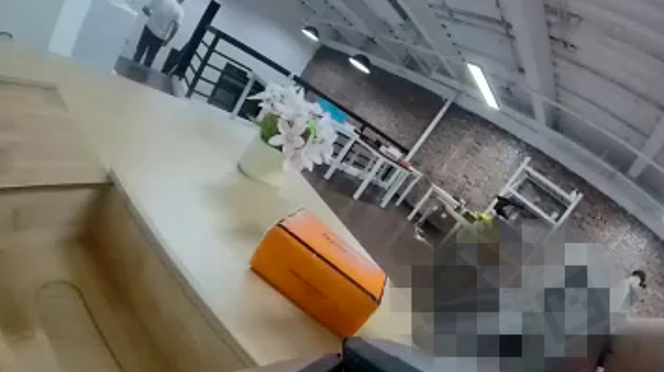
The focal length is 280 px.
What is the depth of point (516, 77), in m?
3.492
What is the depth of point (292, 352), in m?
0.267
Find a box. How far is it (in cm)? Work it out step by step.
Location: (320, 275)
Edges: (268, 232), (373, 313)
Apparent span = √((373 - 268)² + (313 - 232)²) = 133 px
Physical span ≈ 15.5 cm
Distance from the camera = focal length · physical span / apparent span = 280 · 15.5 / 133 = 32.6 cm
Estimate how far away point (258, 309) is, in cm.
29.0
